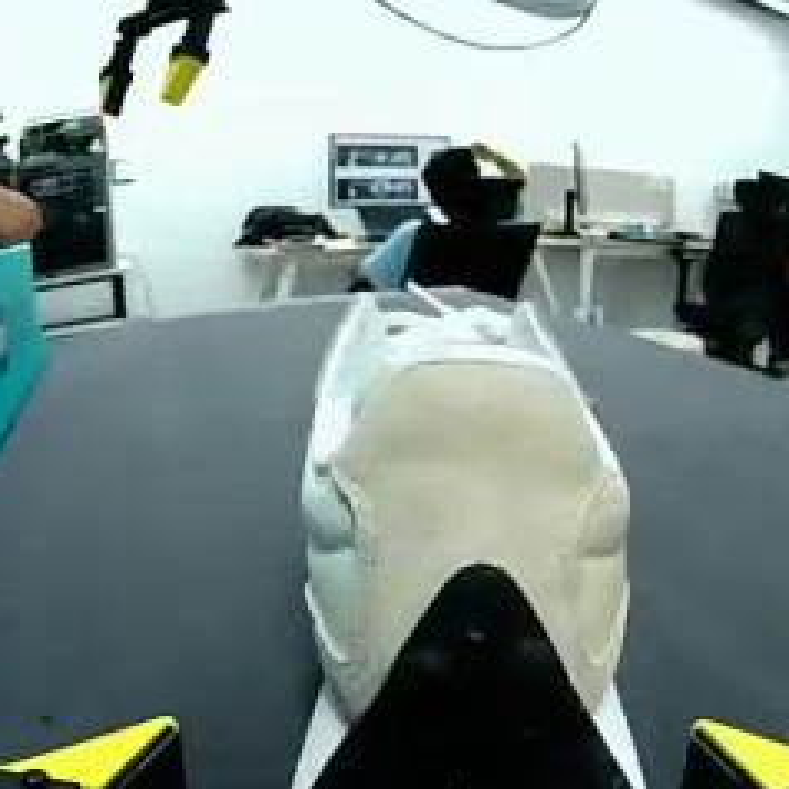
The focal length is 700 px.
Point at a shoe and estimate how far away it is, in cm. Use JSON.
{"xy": [469, 747], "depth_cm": 13.4}
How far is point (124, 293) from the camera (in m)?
2.653
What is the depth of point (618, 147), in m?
3.579
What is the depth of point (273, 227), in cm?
281.8
